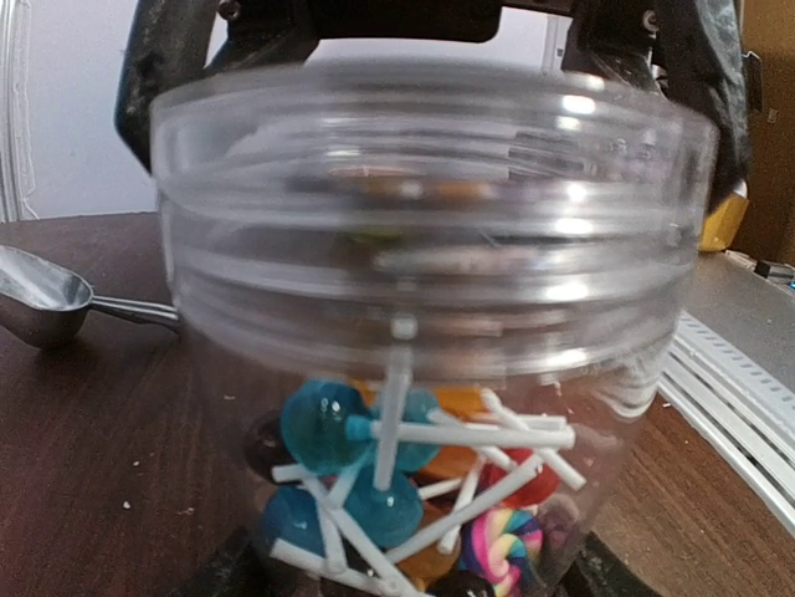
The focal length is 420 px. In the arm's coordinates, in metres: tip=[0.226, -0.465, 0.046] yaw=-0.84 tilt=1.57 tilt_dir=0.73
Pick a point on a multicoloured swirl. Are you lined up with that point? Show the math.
Multicoloured swirl: at (501, 541)
Going straight down, the gripper lands at: (403, 595)
Gap right in the image ≈ 0.013 m
Gap up in the image ≈ -0.023 m, after correcting for the viewing angle (in raw pixels, the point is above the landing spot)
Image right, in the arm's axes = (cos(yaw), sin(yaw)) = (cos(-0.84), sin(-0.84)) = (0.667, -0.745)
Image up, in the arm's axes = (-sin(yaw), cos(yaw)) = (0.745, 0.667)
Move = gap right × image right + gap up × image up = 0.013 × (0.667, -0.745) + (-0.023) × (0.745, 0.667) = (-0.008, -0.025) m
Goal = tip + move = (0.226, -0.465) + (-0.008, -0.025) = (0.218, -0.490) m
Distance to move = √((-0.008)² + (-0.025)²) = 0.026 m
Lined up (within 0.02 m)? 0.026 ≥ 0.02, so no
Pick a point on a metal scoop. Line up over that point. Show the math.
Metal scoop: at (45, 285)
Going straight down, the gripper lands at: (403, 595)
Gap right in the image ≈ -0.226 m
Gap up in the image ≈ 0.114 m
Image right, in the arm's axes = (cos(yaw), sin(yaw)) = (cos(-0.84), sin(-0.84)) = (0.667, -0.745)
Image up, in the arm's axes = (-sin(yaw), cos(yaw)) = (0.745, 0.667)
Move = gap right × image right + gap up × image up = -0.226 × (0.667, -0.745) + 0.114 × (0.745, 0.667) = (-0.066, 0.244) m
Goal = tip + move = (0.226, -0.465) + (-0.066, 0.244) = (0.160, -0.221) m
Distance to move = √((-0.066)² + 0.244²) = 0.253 m
Lined up to begin with (within 0.02 m)? 0.253 ≥ 0.02, so no
